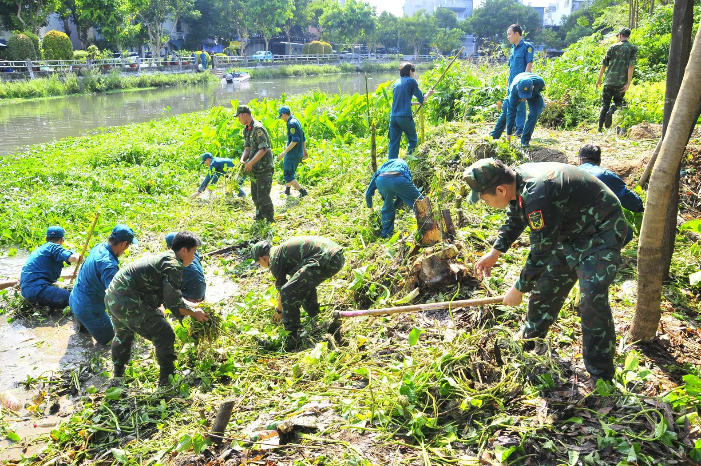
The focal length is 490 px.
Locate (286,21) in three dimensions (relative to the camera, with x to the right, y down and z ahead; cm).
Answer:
(-740, -2448, 5645)

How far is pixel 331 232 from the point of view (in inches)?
295

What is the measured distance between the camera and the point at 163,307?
5.89 metres

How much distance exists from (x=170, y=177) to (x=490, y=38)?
230 feet

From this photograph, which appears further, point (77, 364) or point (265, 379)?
point (77, 364)

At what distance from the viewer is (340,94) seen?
20032 mm

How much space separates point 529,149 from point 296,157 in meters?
4.30

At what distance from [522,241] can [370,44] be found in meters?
64.7

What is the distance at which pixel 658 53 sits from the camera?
1407cm

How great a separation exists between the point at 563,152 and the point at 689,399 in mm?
5125

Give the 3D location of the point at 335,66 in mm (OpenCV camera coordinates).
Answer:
(-1640, -18680, 54798)

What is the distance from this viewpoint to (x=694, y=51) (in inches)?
121

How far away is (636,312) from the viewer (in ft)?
11.9

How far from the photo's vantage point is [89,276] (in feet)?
16.5

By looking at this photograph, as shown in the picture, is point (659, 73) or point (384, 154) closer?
point (384, 154)

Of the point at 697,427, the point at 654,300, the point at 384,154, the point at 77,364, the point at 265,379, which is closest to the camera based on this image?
the point at 697,427

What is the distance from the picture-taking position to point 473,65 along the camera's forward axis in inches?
584

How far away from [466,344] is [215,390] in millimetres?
2170

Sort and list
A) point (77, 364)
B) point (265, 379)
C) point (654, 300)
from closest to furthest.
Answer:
1. point (654, 300)
2. point (265, 379)
3. point (77, 364)

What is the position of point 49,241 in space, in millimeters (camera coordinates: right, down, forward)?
(-3686, 109, 6010)

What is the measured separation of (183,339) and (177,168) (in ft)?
26.1

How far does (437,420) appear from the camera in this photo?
3.23 metres

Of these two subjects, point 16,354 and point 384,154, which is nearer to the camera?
point 16,354
